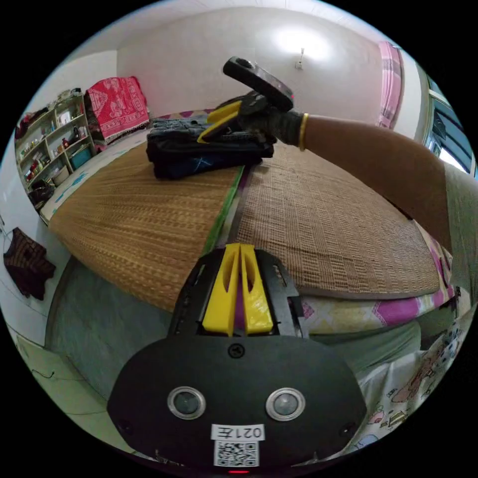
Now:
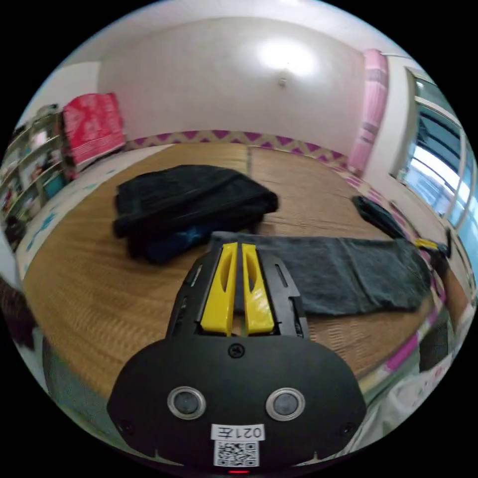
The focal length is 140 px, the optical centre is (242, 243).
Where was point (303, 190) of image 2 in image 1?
[311, 154]
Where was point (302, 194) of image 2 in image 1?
[308, 156]
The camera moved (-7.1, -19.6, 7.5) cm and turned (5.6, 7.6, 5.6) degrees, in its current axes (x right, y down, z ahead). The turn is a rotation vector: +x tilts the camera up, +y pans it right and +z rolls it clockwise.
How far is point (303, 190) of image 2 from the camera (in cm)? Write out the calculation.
Same point in image 1: (311, 154)
Lens distortion: too large to triangulate
Depth ≈ 66.2 cm
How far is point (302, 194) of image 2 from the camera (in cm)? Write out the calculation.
Same point in image 1: (308, 156)
Lens distortion: too large to triangulate
Depth ≈ 62.5 cm
